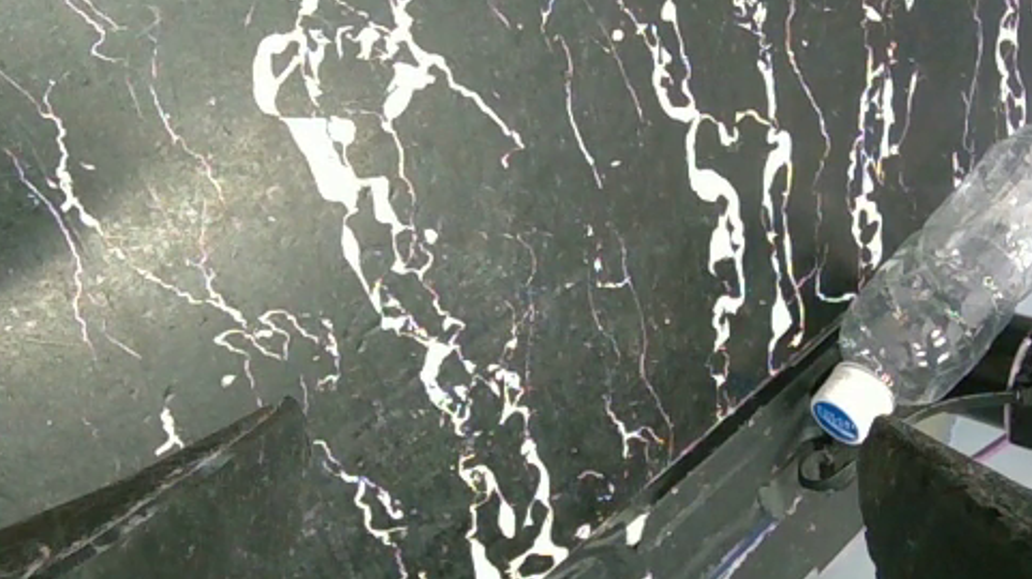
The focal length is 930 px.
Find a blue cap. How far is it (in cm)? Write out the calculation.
Position in the image: (850, 404)
Edges: (823, 428), (876, 375)
Apparent size = √((876 − 823)² + (428 − 375)²) = 75 px
Real size ≈ 3.4 cm
Distance from the camera = focal length × real size / apparent size = 930 × 3.4 / 75 = 42.2 cm
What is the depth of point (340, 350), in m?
0.268
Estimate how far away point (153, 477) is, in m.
0.110
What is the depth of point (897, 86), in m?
0.450
